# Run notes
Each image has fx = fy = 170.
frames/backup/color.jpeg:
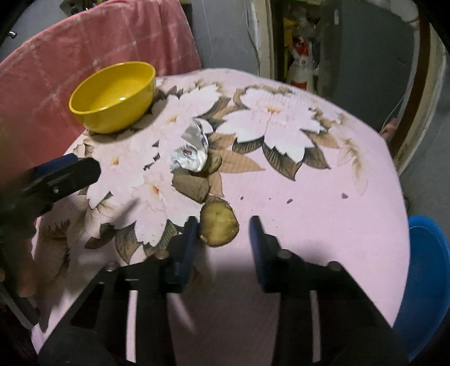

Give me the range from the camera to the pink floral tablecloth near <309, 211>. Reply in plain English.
It's roughly 12.0 centimeters from the lens.
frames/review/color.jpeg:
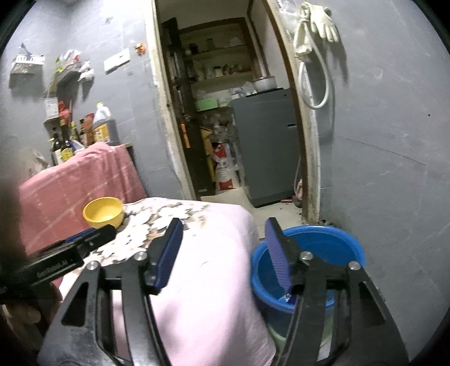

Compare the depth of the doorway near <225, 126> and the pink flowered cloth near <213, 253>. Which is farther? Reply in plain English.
The doorway, I'd say.
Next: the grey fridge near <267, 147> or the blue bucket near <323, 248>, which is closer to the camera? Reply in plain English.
the blue bucket
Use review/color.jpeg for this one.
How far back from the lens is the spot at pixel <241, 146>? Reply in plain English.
It's roughly 119.7 centimeters from the lens.
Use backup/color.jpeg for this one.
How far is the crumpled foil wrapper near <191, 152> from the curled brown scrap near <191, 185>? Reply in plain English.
Around 3.2 centimeters.
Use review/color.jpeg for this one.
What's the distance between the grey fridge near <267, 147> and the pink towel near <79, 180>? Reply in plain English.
It's about 113.9 centimeters.
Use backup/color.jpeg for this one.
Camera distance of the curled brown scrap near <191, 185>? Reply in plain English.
Somewhere near 13.8 centimeters.
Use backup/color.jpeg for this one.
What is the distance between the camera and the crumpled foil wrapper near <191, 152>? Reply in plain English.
Estimated at 15.2 centimeters.
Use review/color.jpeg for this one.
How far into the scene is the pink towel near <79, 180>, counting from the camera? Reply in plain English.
It's about 43.3 centimeters away.
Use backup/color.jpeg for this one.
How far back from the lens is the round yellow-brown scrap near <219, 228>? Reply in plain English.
Depth: 11.8 centimeters.
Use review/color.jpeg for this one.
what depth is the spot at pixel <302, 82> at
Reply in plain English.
Estimated at 59.8 centimeters.
